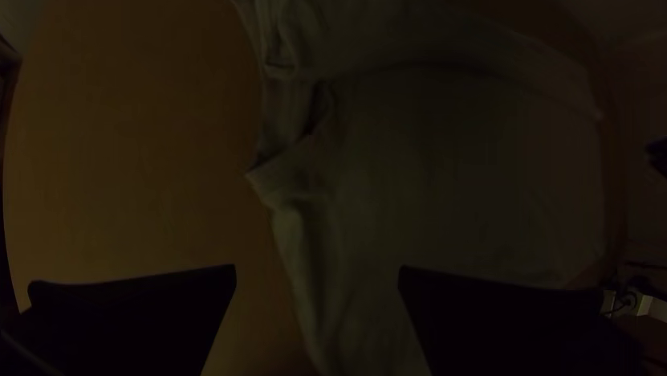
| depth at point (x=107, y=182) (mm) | 171 |
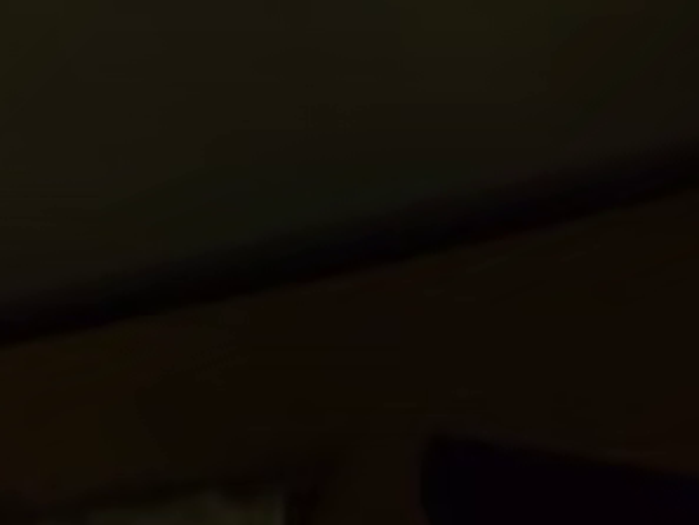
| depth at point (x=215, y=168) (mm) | 304 |
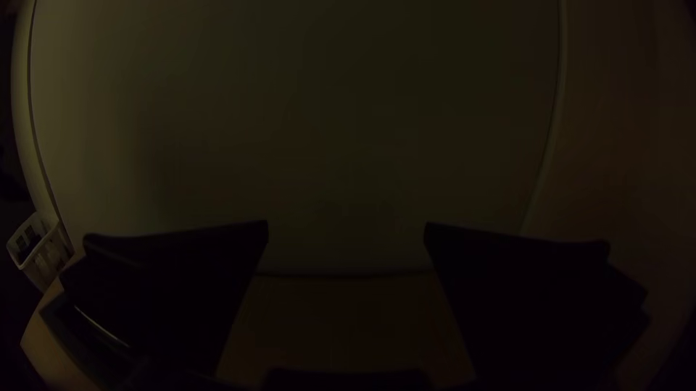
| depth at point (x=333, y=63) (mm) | 385 |
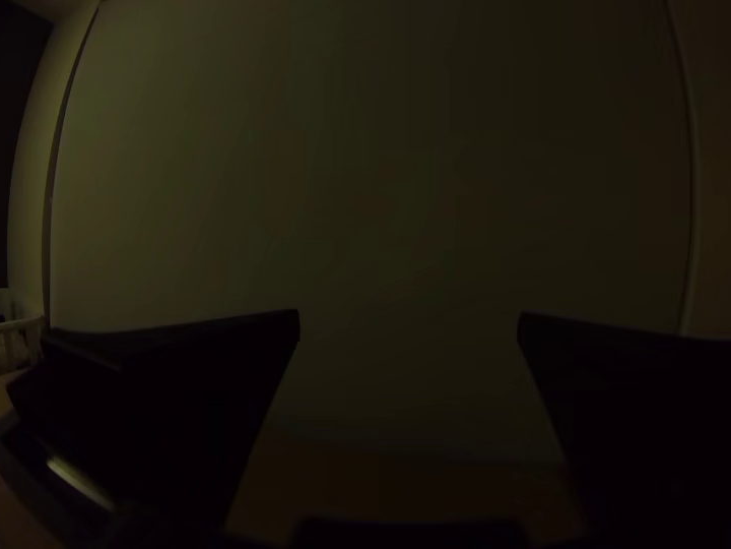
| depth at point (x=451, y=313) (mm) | 587 |
